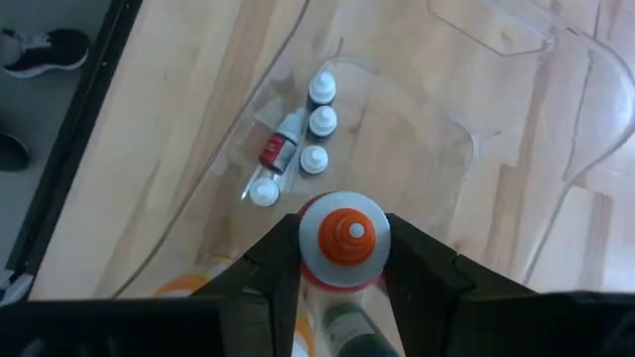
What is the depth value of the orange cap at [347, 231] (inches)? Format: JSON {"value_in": 3.4}
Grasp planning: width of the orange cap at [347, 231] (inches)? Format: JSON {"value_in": 0.6}
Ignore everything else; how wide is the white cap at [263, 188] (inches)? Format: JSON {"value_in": 0.7}
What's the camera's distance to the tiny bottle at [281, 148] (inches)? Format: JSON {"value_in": 8.7}
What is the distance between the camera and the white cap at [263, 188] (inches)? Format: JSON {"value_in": 7.8}
